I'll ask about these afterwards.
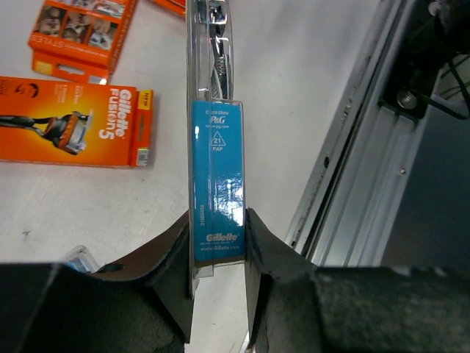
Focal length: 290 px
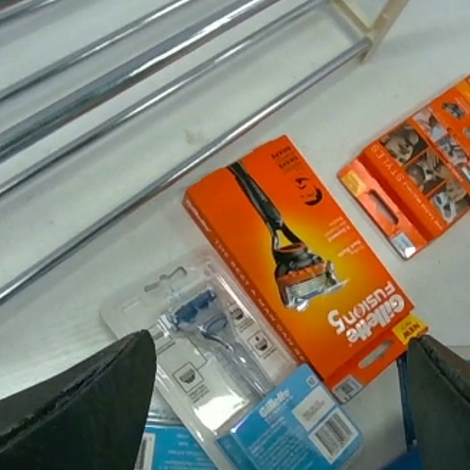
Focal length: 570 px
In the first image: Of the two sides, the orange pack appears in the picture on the left.
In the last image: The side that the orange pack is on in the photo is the right.
